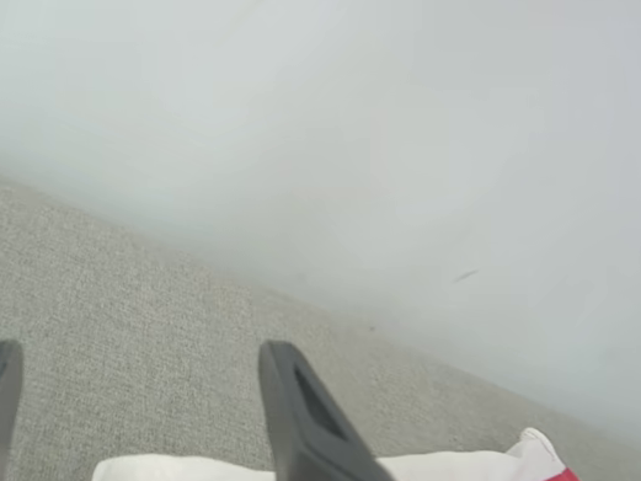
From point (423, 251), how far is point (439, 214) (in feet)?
0.112

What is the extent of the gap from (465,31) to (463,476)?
0.900 feet

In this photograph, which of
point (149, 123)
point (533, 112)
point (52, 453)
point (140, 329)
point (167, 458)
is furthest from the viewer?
point (533, 112)

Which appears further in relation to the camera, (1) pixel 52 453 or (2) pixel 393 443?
(2) pixel 393 443

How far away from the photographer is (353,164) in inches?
18.44

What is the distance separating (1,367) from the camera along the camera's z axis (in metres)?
0.085

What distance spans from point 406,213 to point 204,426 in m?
0.308

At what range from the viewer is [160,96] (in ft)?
1.353

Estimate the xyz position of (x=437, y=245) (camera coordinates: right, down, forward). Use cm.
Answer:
(8.7, 0.5, 52.3)

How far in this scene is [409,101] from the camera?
449mm

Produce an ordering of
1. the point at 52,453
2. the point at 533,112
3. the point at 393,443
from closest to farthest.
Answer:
1. the point at 52,453
2. the point at 393,443
3. the point at 533,112

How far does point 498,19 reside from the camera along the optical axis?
429 mm

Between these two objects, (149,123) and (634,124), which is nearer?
(149,123)

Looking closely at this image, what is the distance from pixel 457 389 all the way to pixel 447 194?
0.545ft

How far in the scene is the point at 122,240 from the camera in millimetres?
302

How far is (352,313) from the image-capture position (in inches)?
21.69

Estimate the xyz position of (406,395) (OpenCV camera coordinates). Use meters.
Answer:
(0.044, 0.082, 0.338)

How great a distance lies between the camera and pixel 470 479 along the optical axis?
0.288 metres

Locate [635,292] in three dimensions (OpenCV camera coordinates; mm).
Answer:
(248, 45, 580)

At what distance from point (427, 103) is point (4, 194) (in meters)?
0.289

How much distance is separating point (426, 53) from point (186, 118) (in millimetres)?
158

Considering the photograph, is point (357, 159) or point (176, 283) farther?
point (357, 159)

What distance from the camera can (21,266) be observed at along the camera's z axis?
0.234m
